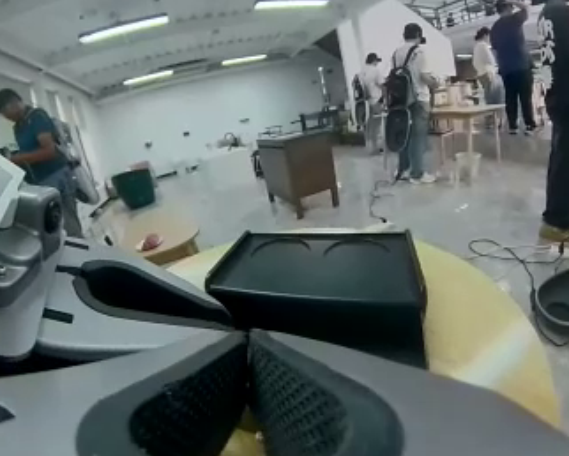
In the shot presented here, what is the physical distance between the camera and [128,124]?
4527 millimetres

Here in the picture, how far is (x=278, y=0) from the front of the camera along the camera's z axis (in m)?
2.986

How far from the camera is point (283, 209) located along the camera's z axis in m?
2.889

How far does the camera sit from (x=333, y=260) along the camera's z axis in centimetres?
34.7

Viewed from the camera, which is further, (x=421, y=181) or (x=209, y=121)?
(x=209, y=121)

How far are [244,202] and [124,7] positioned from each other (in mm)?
3105

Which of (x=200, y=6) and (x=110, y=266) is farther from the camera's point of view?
(x=200, y=6)

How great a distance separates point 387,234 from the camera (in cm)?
37.9

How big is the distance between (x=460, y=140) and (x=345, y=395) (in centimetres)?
405.3

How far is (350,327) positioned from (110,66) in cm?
589.2

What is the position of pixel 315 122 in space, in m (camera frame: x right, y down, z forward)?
(0.664, -2.128, 5.207)

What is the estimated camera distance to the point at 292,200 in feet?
8.347

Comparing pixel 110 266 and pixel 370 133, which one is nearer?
pixel 110 266

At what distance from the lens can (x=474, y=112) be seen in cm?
239.0

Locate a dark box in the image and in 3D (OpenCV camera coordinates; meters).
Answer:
[334,273], at (0.061, 0.054, 0.323)

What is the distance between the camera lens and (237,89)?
476.7 cm

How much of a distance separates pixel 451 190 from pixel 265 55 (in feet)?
14.051

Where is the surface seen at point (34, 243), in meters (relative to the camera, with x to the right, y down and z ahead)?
(-0.114, 0.010, 0.093)
